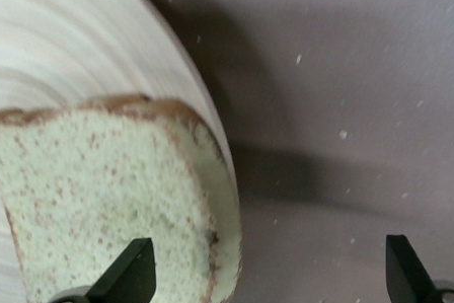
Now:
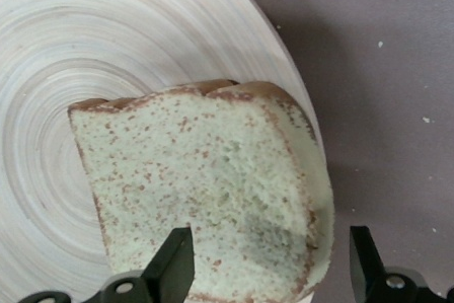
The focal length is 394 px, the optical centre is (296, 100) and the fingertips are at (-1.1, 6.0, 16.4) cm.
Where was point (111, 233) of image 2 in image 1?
[25, 248]
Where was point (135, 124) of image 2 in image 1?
[44, 138]
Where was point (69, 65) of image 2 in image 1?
out of view
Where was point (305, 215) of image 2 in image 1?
[207, 235]
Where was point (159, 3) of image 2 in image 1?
[69, 13]
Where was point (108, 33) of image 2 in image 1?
[19, 42]
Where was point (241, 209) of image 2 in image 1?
[149, 227]
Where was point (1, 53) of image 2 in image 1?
out of view
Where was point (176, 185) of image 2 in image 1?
[87, 201]
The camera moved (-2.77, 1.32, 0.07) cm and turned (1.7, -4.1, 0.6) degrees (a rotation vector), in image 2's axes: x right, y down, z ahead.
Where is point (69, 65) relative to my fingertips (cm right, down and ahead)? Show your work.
Same point in image 1: out of view, so can't triangulate
Depth by eye: about 22.7 cm
Right of the camera = (x - centre x) * depth / focal length = (69 - 296) * 22.7 / 394 = -13.1 cm
Down from the camera = (y - centre y) * depth / focal length = (65 - 100) * 22.7 / 394 = -2.0 cm
From the fingertips = (right, down, depth) - fingertips = (-13.1, -2.0, 22.7) - (-1.1, 6.0, 16.4) = (-12.0, -8.0, 6.3) cm
If I closed now, would that point be between the fingertips? no
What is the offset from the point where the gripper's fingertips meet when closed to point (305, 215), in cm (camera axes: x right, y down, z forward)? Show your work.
Same point in image 1: (207, 235)
Lens distortion: small
Without the rotation = (207, 235) rotated by (-1.7, 4.1, -0.6) degrees = (237, 247)
Shift in x = 237 - 305 = -68 px
Pixels from centre = 237 - 296 = -59 px
Depth = (focal length * move right - pixels from centre * move ahead) / shift = (394 * (-2.77) - (-59) * 0.07) / (-68) = (-1091.38 - (-4.13)) / (-68) = -1087.25 / (-68) = 16.0 cm
Right of the camera = (x - centre x) * depth / focal length = (305 - 296) * 16.0 / 394 = 0.4 cm
Down from the camera = (y - centre y) * depth / focal length = (215 - 100) * 16.0 / 394 = 4.7 cm
From the fingertips = (right, down, depth) - fingertips = (0.4, 4.7, 16.0) - (-1.1, 6.0, 16.4) = (1.5, -1.3, -0.4) cm
If I closed now, would that point be between the fingertips? maybe
